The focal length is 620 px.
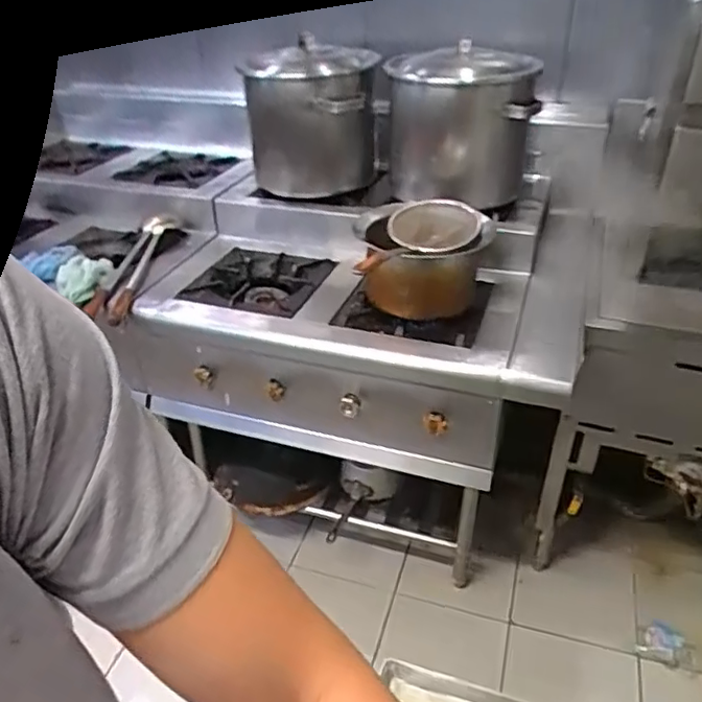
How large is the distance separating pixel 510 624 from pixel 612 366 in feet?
2.485

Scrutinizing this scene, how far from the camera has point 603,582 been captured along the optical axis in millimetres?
1654

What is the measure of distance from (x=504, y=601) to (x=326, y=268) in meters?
0.990

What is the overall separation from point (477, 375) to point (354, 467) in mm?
665

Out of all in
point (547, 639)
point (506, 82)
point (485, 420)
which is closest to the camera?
point (485, 420)

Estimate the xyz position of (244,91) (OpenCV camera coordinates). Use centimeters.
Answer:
(-29.8, -72.9, 174.4)

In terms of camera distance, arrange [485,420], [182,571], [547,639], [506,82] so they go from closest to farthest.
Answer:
1. [182,571]
2. [485,420]
3. [506,82]
4. [547,639]

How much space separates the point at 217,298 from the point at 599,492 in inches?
47.99

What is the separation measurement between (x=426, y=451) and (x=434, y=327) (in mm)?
267

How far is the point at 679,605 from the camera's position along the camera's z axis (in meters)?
1.632

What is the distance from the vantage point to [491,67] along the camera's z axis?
1457 millimetres

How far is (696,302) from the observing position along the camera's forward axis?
4.212ft

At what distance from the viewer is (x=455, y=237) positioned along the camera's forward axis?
1.397 metres

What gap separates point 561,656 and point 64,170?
2.032 meters

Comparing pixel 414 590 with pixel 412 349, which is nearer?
pixel 412 349

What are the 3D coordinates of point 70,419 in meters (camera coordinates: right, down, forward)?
(-0.122, 0.030, 0.271)

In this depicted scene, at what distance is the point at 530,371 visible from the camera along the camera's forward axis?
47.11 inches

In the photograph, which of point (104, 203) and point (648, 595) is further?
point (104, 203)

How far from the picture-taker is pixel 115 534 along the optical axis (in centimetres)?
27.1

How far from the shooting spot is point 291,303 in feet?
4.889

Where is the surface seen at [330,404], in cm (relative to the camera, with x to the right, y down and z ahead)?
(-4.4, 11.7, 135.1)

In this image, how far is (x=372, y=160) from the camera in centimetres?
192.0

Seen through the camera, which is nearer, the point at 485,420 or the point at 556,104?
the point at 485,420
